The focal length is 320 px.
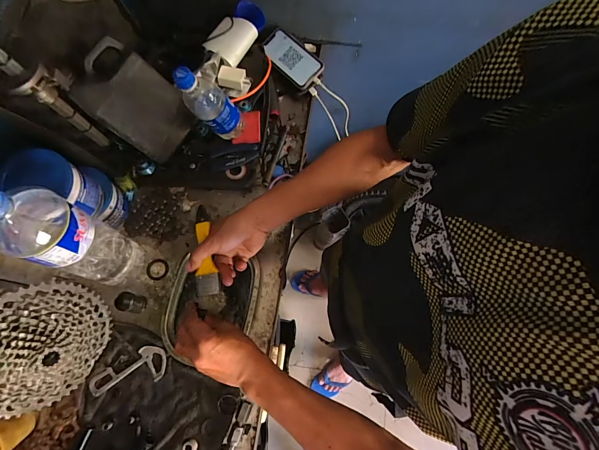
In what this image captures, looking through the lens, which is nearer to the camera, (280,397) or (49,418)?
(280,397)

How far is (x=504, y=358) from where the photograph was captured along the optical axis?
0.211 meters

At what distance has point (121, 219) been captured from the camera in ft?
2.053

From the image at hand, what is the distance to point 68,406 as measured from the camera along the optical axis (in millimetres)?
527

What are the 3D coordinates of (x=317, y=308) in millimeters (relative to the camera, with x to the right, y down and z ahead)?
(79, 363, 1382)

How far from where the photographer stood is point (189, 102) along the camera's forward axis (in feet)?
1.754

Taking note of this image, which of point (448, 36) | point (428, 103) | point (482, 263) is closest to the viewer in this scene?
point (482, 263)

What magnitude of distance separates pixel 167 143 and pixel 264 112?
0.699ft

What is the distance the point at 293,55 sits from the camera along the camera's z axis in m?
0.721

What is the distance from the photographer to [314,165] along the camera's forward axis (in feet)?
1.576

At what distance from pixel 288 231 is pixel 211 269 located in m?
0.190

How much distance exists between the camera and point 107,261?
0.584 m

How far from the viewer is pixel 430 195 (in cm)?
28.3

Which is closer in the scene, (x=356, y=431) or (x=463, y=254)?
(x=463, y=254)

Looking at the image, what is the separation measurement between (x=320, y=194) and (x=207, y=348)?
0.272 metres

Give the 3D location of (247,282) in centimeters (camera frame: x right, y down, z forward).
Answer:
(-9.7, 10.8, 59.6)

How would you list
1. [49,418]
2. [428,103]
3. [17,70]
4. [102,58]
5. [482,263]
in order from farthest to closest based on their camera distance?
1. [102,58]
2. [49,418]
3. [17,70]
4. [428,103]
5. [482,263]

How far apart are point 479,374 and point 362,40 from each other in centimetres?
76.2

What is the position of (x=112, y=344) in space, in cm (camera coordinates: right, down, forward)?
(-32.8, 21.0, 55.9)

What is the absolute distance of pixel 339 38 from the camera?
0.761 meters

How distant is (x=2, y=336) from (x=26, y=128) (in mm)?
298

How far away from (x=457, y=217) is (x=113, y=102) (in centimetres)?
56.0

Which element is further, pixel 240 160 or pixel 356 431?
pixel 240 160
